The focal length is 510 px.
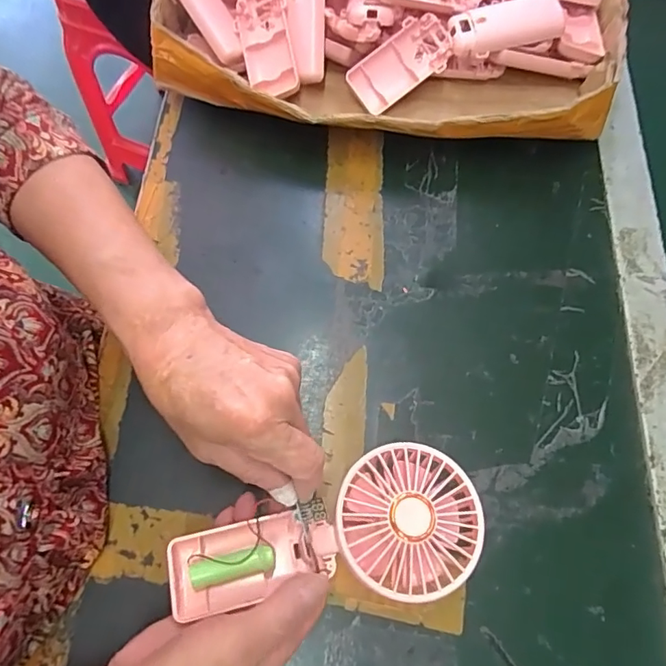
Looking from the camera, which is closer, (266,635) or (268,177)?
(266,635)

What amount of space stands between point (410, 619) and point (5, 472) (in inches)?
9.62

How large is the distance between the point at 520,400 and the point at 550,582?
120 millimetres

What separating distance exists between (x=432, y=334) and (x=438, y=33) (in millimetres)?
277

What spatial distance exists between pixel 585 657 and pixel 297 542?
19.1cm

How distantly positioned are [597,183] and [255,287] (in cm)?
31.3

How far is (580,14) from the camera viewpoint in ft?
1.57

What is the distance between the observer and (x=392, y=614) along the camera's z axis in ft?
1.04

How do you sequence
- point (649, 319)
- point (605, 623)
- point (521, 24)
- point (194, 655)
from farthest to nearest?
point (521, 24)
point (649, 319)
point (605, 623)
point (194, 655)

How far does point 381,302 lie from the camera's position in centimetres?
39.7

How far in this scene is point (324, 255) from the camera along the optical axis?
1.354 ft

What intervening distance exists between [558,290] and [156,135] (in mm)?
372

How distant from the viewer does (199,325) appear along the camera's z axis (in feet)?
0.90

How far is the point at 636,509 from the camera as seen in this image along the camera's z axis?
1.127 feet

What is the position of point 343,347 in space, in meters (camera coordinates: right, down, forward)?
(0.008, 0.011, 0.380)

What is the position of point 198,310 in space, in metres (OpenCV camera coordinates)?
(-0.076, -0.012, 0.284)

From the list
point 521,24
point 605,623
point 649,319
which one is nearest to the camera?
point 605,623

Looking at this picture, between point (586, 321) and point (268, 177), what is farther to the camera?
point (268, 177)

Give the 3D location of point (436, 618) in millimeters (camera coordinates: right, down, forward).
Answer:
(64, 178, 315)

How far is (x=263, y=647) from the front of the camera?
0.803 feet

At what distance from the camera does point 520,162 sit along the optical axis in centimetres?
44.9

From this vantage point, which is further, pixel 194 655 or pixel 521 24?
pixel 521 24

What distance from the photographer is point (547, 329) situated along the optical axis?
0.39m
